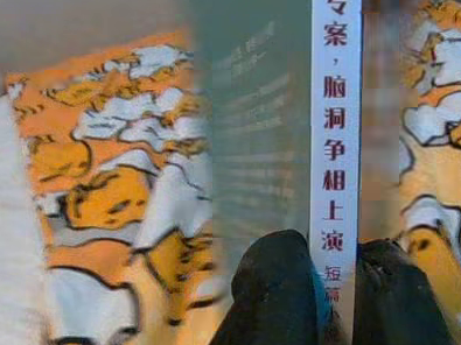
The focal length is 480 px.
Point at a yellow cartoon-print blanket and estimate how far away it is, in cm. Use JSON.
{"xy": [112, 122], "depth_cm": 75.7}
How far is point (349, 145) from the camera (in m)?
0.079
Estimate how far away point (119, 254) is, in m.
0.427
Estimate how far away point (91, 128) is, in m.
0.754
